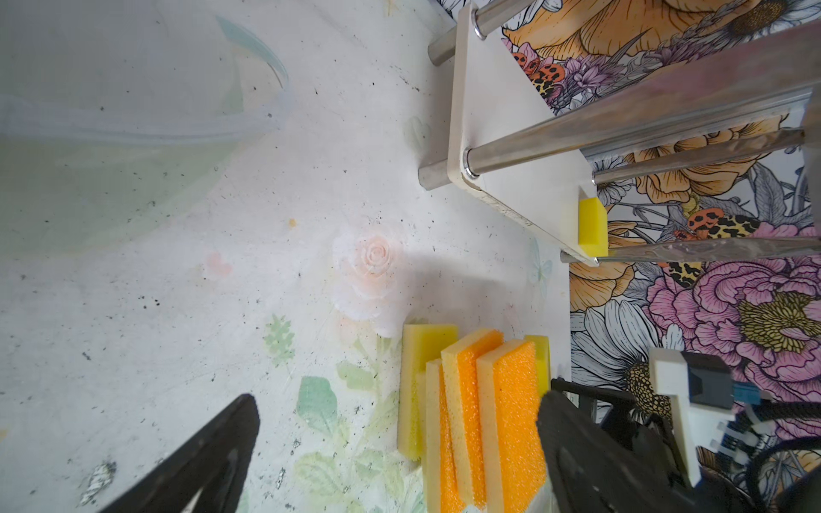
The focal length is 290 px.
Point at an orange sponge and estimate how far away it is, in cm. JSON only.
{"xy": [506, 367], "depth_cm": 22.2}
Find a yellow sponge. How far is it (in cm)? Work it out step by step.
Position in the image: (591, 209)
Endpoints: (591, 198), (593, 256)
Size in pixels = √((593 - 591)² + (256 - 198)²) = 58 px
Actual size ≈ 10.1 cm
Distance from the camera = focal length × actual size / size in pixels = 290 × 10.1 / 58 = 50.5 cm
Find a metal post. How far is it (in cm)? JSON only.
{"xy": [437, 54], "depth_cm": 35.9}
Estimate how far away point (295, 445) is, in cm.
21.4
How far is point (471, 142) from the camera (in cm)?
29.3
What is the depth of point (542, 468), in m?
0.253
